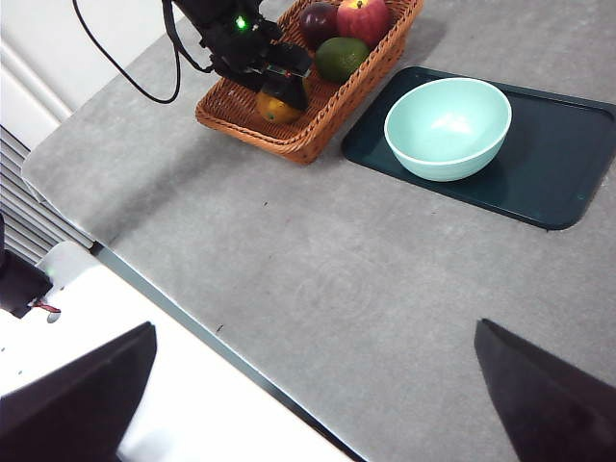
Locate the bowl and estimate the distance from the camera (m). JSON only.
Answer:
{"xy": [447, 125], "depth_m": 0.486}

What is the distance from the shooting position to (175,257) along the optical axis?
51.9 centimetres

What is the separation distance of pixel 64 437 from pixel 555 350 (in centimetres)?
35.7

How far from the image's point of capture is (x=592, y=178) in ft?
1.342

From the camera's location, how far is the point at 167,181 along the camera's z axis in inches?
23.63

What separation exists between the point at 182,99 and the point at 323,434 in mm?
553

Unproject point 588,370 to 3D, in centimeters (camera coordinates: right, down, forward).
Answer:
(20.7, 10.7, 33.0)

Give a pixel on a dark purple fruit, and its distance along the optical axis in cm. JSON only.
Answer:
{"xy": [318, 19], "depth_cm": 58.9}

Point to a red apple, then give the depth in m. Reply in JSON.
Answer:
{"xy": [363, 17], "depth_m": 0.549}

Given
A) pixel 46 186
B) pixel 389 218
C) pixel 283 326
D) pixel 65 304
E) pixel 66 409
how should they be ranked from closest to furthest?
pixel 66 409 < pixel 283 326 < pixel 389 218 < pixel 65 304 < pixel 46 186

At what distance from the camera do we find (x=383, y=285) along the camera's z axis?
419 mm

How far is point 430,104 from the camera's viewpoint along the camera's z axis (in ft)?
1.568

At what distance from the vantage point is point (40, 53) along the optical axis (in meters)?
1.276

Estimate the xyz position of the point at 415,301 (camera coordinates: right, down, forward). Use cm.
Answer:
(9.2, 6.7, 40.1)

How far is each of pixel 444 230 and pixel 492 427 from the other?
18.2 centimetres

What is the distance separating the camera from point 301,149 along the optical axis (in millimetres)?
495

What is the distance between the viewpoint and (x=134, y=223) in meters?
0.573

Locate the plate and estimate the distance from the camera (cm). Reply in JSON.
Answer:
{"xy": [568, 164], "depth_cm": 42.8}

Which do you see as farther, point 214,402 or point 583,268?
point 214,402

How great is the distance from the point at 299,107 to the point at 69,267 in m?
0.360

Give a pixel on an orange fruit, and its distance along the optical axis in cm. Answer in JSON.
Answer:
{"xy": [274, 107], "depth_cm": 53.7}

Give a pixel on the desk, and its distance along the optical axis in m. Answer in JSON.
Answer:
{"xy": [318, 260], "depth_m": 0.457}
